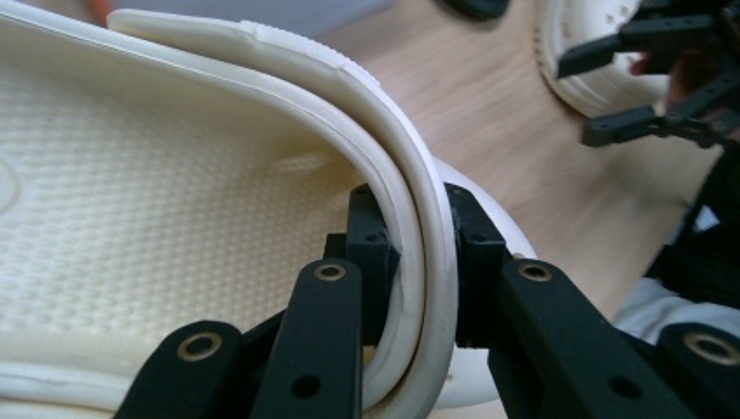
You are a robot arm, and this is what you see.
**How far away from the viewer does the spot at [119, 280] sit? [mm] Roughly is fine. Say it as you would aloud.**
One hundred twenty-one millimetres.

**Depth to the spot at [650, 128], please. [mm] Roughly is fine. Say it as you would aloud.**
Two hundred forty-two millimetres.

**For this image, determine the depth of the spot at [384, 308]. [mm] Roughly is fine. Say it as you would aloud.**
Eighty-two millimetres.

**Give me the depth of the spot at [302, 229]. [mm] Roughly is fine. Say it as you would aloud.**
One hundred forty-six millimetres.

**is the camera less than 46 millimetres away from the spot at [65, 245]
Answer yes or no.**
No.

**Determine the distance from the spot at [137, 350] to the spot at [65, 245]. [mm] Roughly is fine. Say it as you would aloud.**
Thirty-nine millimetres.

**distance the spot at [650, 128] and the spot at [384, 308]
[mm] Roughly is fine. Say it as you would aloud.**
Two hundred fifty millimetres.

